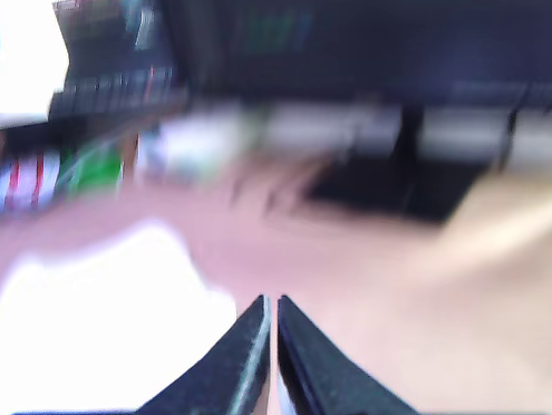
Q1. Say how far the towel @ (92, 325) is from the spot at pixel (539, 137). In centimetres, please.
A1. 50.7 centimetres

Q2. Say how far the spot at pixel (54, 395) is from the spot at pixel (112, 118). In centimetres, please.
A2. 49.8 centimetres

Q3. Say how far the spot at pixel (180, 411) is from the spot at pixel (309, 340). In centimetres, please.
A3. 3.4 centimetres

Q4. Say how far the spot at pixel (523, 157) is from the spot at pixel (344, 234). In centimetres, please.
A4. 23.4 centimetres

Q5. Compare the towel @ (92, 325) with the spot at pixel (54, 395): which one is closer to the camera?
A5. the spot at pixel (54, 395)

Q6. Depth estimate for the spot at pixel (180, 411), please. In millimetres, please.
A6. 78 millimetres

